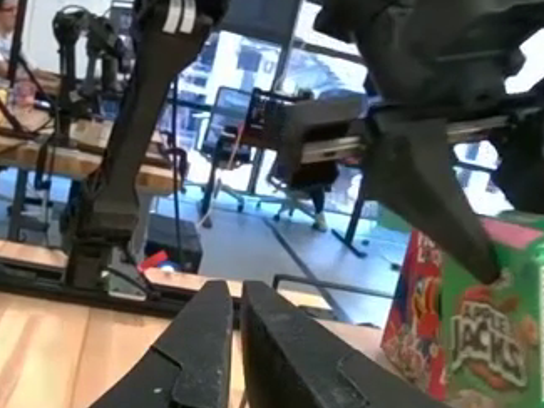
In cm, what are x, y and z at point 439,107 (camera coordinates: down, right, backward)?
(-4.7, 8.1, -28.5)

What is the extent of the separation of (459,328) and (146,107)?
43.9cm

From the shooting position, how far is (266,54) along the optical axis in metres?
4.178

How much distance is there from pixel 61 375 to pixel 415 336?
0.352 m

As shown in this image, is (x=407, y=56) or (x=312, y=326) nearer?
(x=312, y=326)

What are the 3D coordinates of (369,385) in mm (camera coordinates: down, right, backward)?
(22, 11, -68)

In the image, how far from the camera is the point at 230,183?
4.275m

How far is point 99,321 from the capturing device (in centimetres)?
67.8

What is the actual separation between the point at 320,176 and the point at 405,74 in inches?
2.59

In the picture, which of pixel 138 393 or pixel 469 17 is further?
pixel 469 17

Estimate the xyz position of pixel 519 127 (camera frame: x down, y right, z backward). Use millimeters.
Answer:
(-38, 123, -296)

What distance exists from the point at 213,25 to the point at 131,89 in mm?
115

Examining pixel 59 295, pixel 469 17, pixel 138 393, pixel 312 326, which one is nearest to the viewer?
pixel 138 393

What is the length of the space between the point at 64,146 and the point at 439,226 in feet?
5.280

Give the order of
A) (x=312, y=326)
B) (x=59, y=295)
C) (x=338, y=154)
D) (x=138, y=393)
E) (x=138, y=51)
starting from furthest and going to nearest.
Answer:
(x=59, y=295) > (x=138, y=51) > (x=338, y=154) > (x=312, y=326) > (x=138, y=393)

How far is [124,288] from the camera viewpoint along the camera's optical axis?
2.464 feet

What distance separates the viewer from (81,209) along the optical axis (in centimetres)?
67.3

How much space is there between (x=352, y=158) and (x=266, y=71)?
404.0cm

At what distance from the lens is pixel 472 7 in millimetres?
249

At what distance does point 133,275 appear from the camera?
0.780 m

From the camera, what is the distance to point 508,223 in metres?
0.257

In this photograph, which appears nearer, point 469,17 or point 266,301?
point 266,301

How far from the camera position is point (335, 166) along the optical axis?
0.297 metres
